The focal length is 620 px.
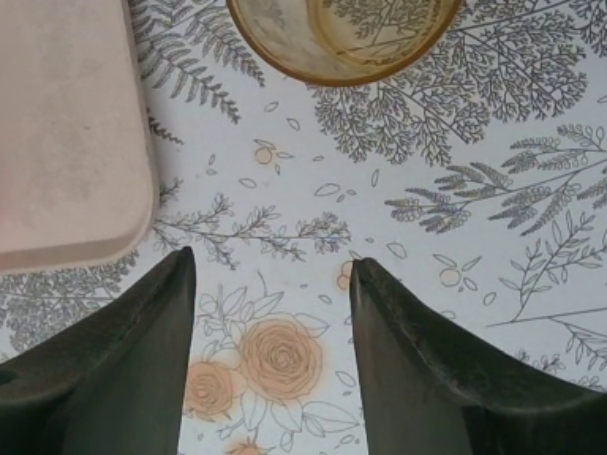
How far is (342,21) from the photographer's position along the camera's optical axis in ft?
0.82

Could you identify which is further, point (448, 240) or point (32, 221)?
point (32, 221)

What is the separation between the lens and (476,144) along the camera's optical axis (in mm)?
249

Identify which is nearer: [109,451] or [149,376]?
[109,451]

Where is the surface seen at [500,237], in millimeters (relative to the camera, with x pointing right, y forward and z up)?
(79, 253, -4)

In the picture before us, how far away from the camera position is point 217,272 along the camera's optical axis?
0.29 meters

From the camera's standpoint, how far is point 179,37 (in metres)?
0.27

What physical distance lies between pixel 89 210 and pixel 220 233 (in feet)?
0.22

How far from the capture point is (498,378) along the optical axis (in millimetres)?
78

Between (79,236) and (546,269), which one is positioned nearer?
(546,269)

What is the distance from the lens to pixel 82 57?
0.28m

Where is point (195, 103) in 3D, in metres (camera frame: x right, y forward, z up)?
(-0.049, 0.274, 0.056)

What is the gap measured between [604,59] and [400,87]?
0.249 feet

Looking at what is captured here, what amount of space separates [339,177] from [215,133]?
5.9cm

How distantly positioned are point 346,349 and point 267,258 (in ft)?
0.17

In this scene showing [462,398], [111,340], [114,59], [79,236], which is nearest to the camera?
[462,398]

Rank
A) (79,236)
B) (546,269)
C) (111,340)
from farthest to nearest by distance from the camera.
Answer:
(79,236), (546,269), (111,340)

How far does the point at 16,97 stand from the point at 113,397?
0.851 feet

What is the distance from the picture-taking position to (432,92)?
0.817 feet

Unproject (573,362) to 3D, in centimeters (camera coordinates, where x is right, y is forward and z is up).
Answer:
(10.8, 25.6, -5.4)

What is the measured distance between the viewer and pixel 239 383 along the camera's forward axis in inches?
11.59

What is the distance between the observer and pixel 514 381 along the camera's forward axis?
0.255ft

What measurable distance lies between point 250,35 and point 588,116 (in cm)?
13.6
